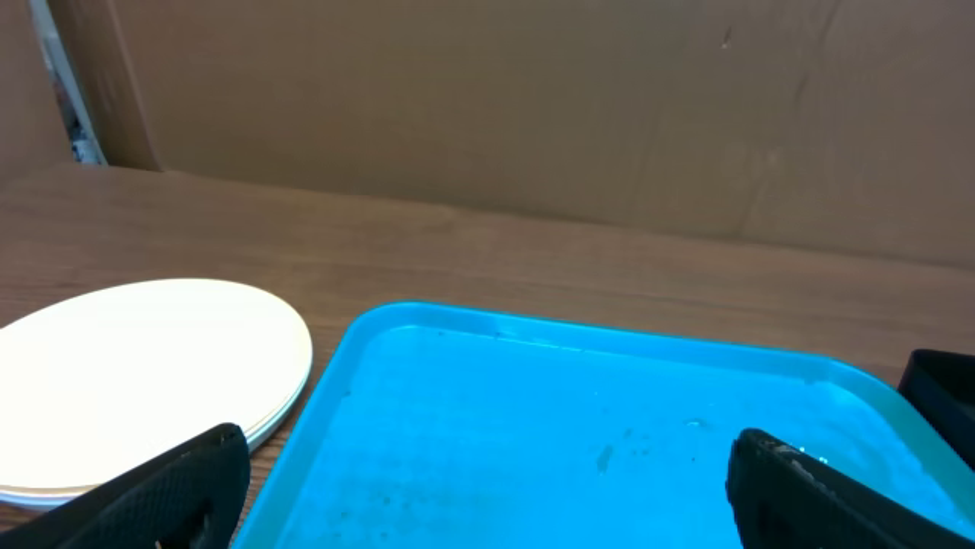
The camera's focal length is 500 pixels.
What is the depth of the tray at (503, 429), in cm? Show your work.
Real span ≈ 41.2 cm
Opposite edges: (297, 426), (930, 426)
Span in the image = 930 - 297 = 633 px
Distance = focal length * real span / span in the image = 500 * 41.2 / 633 = 32.5 cm
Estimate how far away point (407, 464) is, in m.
0.28
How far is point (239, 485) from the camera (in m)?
0.09
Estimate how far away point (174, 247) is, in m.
0.46
